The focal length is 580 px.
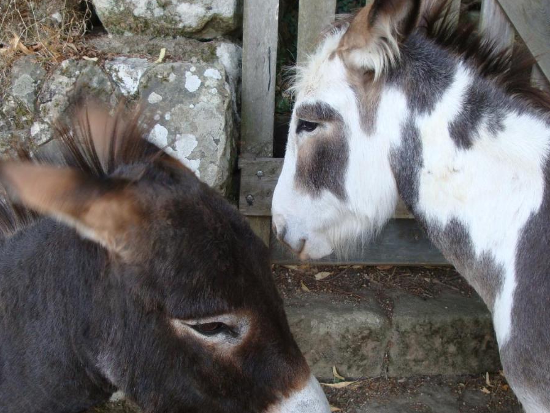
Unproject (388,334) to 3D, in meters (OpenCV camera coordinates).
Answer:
(0.65, 0.73, 3.29)

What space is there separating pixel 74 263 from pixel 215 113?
1495 mm

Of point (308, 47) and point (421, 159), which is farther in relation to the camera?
point (308, 47)

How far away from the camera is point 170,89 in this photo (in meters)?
3.02

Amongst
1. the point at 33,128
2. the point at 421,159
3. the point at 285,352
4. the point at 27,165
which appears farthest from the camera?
the point at 33,128

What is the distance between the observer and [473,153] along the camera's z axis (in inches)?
82.9

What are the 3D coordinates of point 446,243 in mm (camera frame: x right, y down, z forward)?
(665, 143, 2247)

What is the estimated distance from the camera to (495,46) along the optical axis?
2242 mm

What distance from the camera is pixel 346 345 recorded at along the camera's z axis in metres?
3.27

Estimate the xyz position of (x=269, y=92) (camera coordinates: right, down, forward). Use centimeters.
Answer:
(-3, -64, 326)

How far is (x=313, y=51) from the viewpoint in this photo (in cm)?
301

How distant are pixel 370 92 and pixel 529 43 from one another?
127cm

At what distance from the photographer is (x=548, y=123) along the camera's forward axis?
207 centimetres

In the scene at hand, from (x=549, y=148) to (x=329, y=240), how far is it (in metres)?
0.98

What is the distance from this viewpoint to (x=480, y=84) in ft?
7.10

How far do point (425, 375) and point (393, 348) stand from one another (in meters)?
0.28

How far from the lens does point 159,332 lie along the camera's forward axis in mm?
1657

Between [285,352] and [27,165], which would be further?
[285,352]

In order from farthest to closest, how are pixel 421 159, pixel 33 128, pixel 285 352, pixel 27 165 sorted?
pixel 33 128
pixel 421 159
pixel 285 352
pixel 27 165

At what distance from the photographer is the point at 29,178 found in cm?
143

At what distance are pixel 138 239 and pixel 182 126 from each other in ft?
4.84

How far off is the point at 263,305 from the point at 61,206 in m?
0.63

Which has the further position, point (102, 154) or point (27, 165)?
point (102, 154)
